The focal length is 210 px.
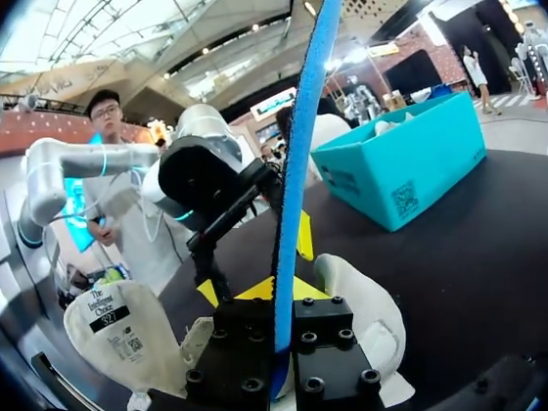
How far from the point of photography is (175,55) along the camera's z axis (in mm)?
4147

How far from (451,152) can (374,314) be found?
0.324 meters

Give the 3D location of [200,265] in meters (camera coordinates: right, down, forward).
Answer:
(-0.077, 0.062, 0.199)

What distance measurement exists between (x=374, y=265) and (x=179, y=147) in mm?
261

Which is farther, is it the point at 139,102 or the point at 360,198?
the point at 139,102

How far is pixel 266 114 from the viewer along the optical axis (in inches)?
265.28

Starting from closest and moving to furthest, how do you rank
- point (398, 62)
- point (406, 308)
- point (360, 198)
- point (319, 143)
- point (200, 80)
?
point (406, 308) < point (360, 198) < point (319, 143) < point (398, 62) < point (200, 80)

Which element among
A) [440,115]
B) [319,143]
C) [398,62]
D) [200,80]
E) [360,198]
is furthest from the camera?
[200,80]

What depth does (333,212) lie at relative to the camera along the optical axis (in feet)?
1.539

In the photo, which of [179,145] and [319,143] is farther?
[319,143]

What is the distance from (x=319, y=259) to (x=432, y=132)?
28.3 cm

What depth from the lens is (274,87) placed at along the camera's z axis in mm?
6485

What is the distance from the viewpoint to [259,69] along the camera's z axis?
231.85 inches

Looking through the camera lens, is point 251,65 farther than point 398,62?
Yes

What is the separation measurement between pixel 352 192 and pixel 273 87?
7.403 metres

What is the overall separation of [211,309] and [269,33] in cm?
728.5

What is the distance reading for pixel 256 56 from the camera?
5.612 meters

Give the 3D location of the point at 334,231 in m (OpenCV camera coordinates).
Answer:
(0.116, 0.051, 0.386)

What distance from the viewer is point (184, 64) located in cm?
464.1

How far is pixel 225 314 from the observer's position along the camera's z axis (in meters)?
0.074

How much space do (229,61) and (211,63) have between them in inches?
23.47

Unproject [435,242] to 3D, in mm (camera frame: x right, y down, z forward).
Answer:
(199, 47, 195)

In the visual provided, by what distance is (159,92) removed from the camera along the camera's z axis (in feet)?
16.140
